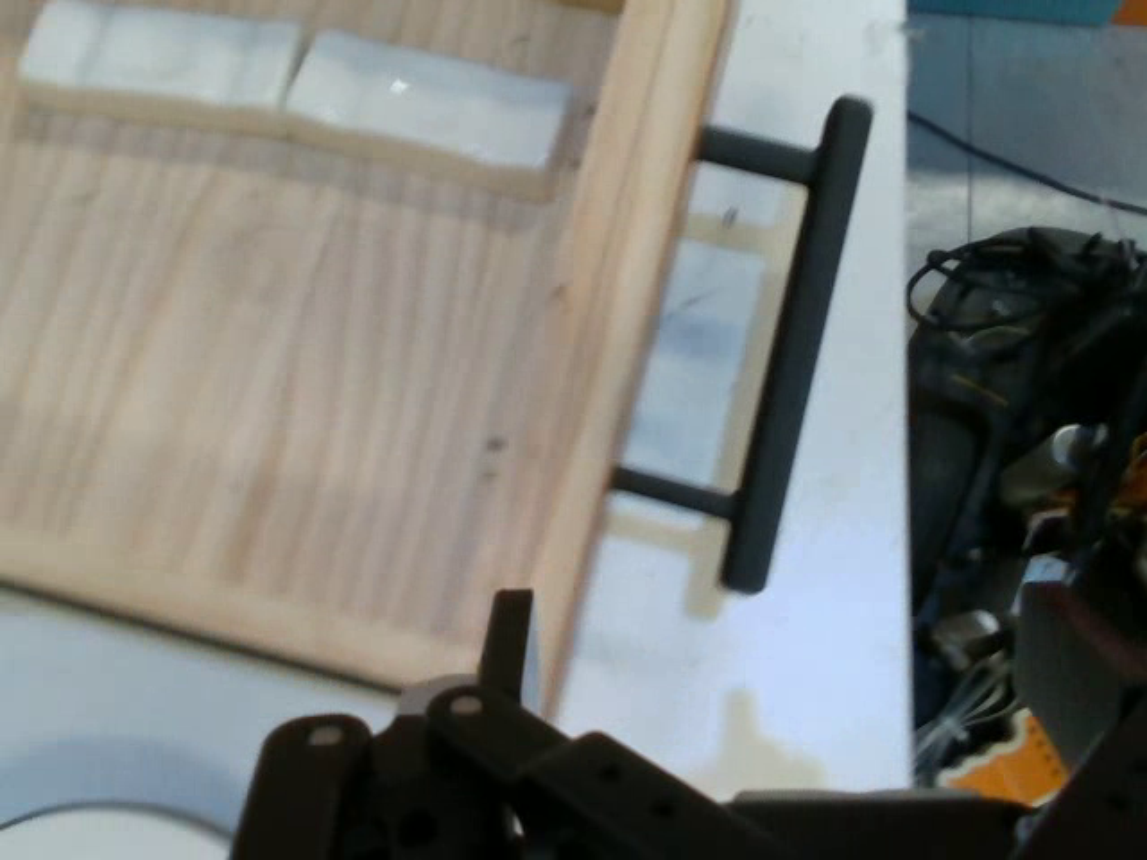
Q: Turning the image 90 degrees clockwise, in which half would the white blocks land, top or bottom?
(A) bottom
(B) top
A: (B) top
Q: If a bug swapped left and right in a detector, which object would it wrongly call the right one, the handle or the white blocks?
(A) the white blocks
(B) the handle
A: (A) the white blocks
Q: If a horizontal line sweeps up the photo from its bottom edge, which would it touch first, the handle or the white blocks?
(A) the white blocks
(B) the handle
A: (B) the handle
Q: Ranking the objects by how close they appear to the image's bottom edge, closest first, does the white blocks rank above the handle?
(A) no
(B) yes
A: (A) no
